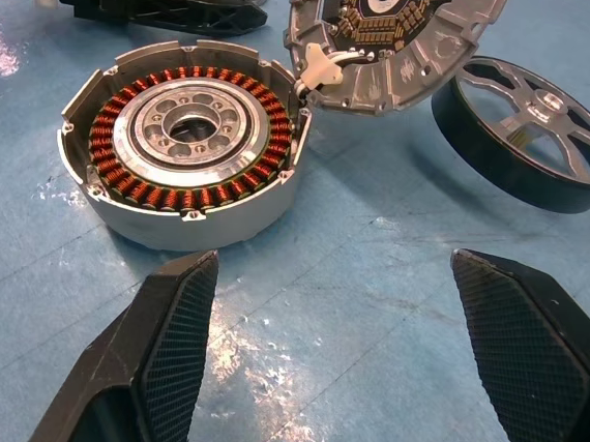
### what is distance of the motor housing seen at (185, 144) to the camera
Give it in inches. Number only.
6.0

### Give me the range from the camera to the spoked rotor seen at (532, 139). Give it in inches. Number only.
6.6

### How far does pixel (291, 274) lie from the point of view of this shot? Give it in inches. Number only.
6.2

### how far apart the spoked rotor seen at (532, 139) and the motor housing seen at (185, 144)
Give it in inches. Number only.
5.5

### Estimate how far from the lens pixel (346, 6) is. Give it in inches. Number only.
6.2

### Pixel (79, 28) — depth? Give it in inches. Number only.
9.2

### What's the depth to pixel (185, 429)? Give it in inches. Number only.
3.1

